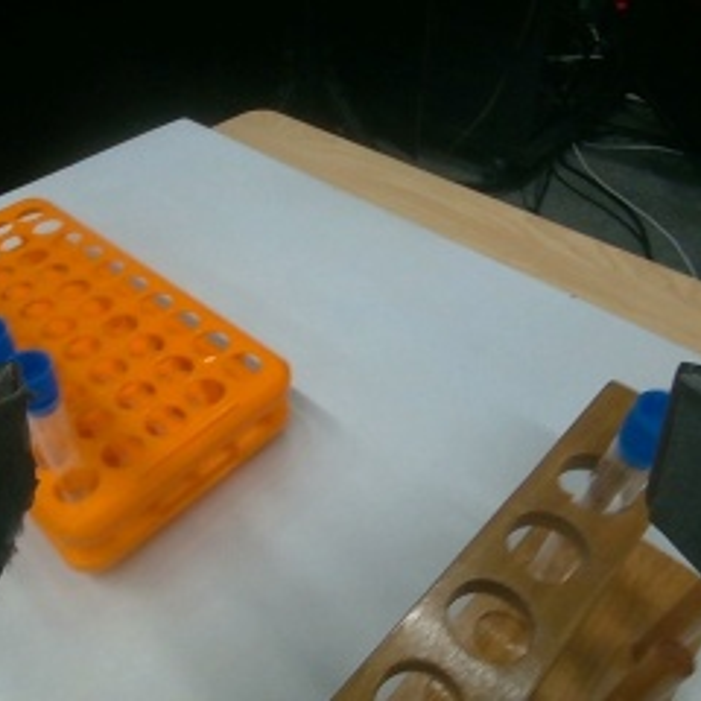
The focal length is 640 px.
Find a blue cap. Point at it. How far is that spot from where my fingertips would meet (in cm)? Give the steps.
Where the fingertips would meet: at (323, 386), depth ≈ 11.2 cm
Blue cap: at (646, 416), depth ≈ 16.4 cm
Ahead = object depth - fingertip depth = 16.4 - 11.2 = 5.2 cm
Right of the fingertips ≈ 8.8 cm
Down from the fingertips ≈ 1.1 cm
Distance = √(ahead² + right² + down²) = √(5.2² + 8.8² + 1.1²) = 10.3 cm
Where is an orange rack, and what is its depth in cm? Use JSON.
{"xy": [173, 384], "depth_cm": 28.8}
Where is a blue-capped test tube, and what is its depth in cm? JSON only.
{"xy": [48, 416], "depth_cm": 21.4}
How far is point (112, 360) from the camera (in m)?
0.304
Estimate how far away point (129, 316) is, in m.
0.325
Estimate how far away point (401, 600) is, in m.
0.259
